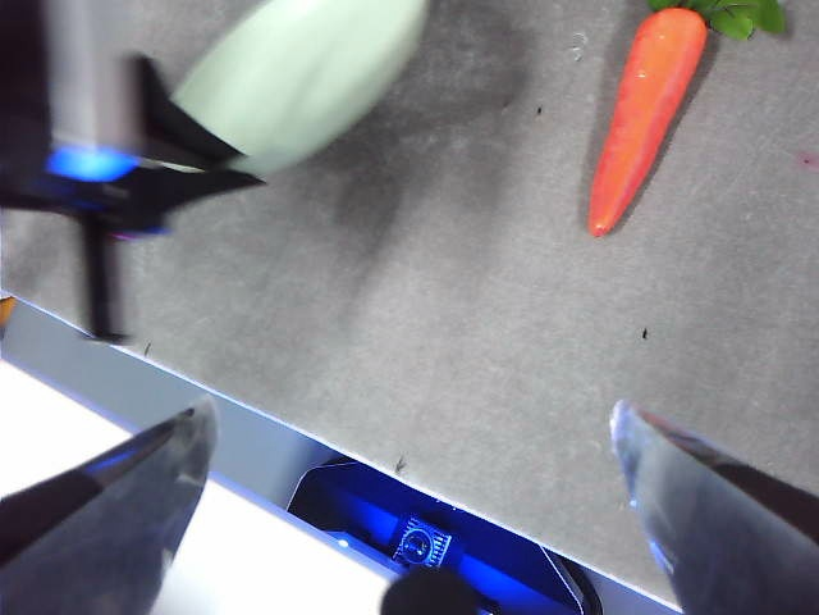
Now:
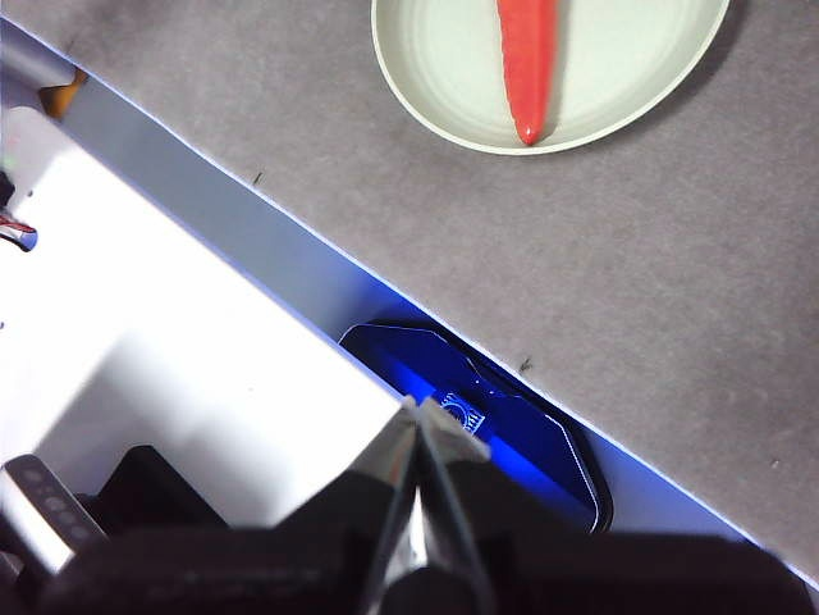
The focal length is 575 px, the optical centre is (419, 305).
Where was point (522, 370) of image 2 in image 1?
[398, 470]
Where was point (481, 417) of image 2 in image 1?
[447, 537]
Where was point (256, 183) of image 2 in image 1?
[147, 353]
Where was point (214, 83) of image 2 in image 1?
hidden
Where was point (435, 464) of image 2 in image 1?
on the gripper
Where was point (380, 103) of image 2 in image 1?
[245, 264]
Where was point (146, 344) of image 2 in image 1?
hidden
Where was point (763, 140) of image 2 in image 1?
[546, 234]
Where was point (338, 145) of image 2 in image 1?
[214, 305]
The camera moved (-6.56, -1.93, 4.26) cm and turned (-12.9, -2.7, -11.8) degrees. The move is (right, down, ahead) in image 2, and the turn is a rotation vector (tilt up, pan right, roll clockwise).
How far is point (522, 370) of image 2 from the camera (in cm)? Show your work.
In image 1: (398, 470)
Lens distortion: small
With the camera's turn undone = (398, 470) rotated by (12.9, 2.7, 11.8) degrees = (406, 332)
Disparity in x = 406 - 522 = -116 px
Pixels from centre = 406 - 419 = -13 px
Depth = (focal length × move right - pixels from centre × move ahead) / disparity = (575 × (-6.56) - (-13) × 4.26) / (-116) = (-3772 - (-55.38)) / (-116) = -3716.62 / (-116) = 32.0 cm
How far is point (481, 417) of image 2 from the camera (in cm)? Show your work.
In image 1: (447, 537)
Lens distortion: small
With the camera's turn undone = (447, 537) rotated by (12.9, 2.7, 11.8) degrees = (439, 401)
Disparity in x = 439 - 481 = -42 px
Pixels from centre = 439 - 419 = 20 px
Depth = (focal length × move right - pixels from centre × move ahead) / disparity = (575 × (-6.56) - 20 × 4.26) / (-42) = (-3772 - 85.2) / (-42) = -3857.2 / (-42) = 91.8 cm
